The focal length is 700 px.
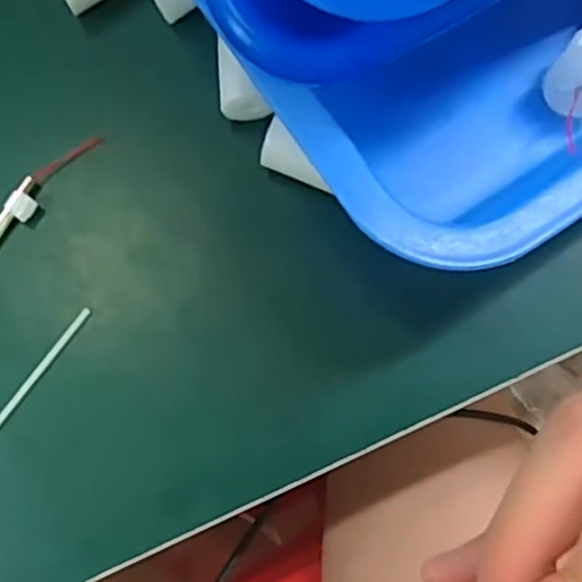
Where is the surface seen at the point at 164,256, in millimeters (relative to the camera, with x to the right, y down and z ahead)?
(-46, -11, 253)

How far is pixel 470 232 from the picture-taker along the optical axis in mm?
198

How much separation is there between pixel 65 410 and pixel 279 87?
130mm

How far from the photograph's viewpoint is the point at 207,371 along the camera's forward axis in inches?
9.84

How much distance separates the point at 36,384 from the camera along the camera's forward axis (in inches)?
9.47

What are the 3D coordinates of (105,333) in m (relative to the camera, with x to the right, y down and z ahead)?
(-0.067, 0.016, 0.247)

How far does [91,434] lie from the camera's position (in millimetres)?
242

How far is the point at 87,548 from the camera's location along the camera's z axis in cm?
23.3

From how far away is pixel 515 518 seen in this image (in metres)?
0.131

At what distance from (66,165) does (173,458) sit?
0.366 ft

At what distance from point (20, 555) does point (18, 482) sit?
26mm

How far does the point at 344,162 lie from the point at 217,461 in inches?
4.35

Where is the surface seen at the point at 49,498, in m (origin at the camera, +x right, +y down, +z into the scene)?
(-0.088, 0.075, 0.236)

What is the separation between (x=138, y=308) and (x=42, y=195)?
0.053 m

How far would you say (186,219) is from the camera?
256mm

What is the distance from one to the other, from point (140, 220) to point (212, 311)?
41 millimetres

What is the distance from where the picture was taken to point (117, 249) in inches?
9.92

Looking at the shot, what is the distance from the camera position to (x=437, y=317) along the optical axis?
0.250 meters
